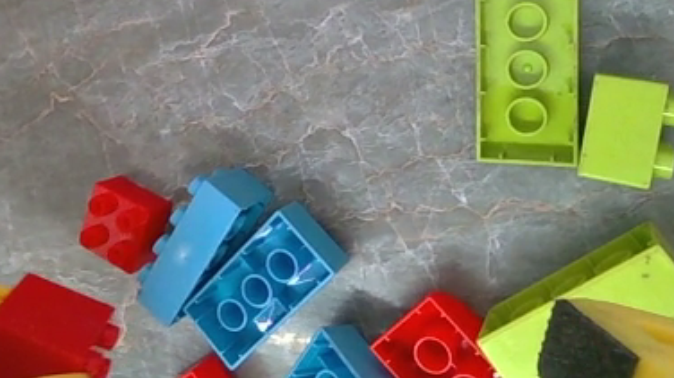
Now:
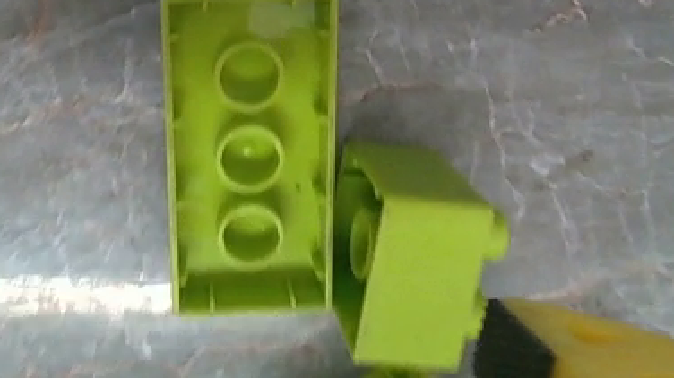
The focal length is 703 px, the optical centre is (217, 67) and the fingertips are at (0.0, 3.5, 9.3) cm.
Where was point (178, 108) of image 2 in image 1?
[484, 40]
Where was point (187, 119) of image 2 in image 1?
[489, 47]
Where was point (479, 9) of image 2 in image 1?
out of view
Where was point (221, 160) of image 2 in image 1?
[508, 69]
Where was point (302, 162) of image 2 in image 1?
[559, 73]
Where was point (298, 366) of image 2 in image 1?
[565, 224]
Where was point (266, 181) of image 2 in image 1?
[536, 83]
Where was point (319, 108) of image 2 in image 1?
[569, 40]
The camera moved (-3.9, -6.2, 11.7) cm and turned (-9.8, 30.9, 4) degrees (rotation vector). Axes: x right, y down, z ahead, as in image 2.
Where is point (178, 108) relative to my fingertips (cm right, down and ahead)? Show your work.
Match in image 1: (484, 40)
Lens distortion: small
With the camera's turn undone = (484, 40) rotated by (9.8, -30.9, -4) degrees = (86, -86)
Disparity in y = -86 - 108 = -194 px
Pixels from centre = -86 - 67 = -153 px
Depth = (focal length * move down - pixels from centre * move ahead) / disparity = (703 * (-6.2) - (-153) * 11.7) / (-194) = (-4358.6 - (-1790.1)) / (-194) = -2568.5 / (-194) = 13.2 cm
Right of the camera = (x - centre x) * depth / focal length = (178 - 217) * 13.2 / 703 = -0.7 cm
Down from the camera = (y - centre y) * depth / focal length = (108 - 67) * 13.2 / 703 = 0.8 cm
Offset = (right, down, depth) - fingertips = (-0.7, 0.8, 13.2) - (0.0, 3.5, 9.3) = (-0.7, -2.7, 3.9) cm
Between the fingers? no
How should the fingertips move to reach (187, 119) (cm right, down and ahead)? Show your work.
Match in image 1: (489, 47)
Lens distortion: small
With the camera's turn undone = (489, 47) rotated by (9.8, -30.9, -4) degrees = (91, -79)
Disparity in y = -79 - 119 = -198 px
Pixels from centre = -79 - 67 = -146 px
Depth = (focal length * move down - pixels from centre * move ahead) / disparity = (703 * (-6.2) - (-146) * 11.7) / (-198) = (-4358.6 - (-1708.2)) / (-198) = -2650.4 / (-198) = 13.4 cm
Right of the camera = (x - centre x) * depth / focal length = (187 - 217) * 13.4 / 703 = -0.6 cm
Down from the camera = (y - centre y) * depth / focal length = (119 - 67) * 13.4 / 703 = 1.0 cm
Offset = (right, down, depth) - fingertips = (-0.6, 1.0, 13.4) - (0.0, 3.5, 9.3) = (-0.6, -2.5, 4.1) cm
Between the fingers? no
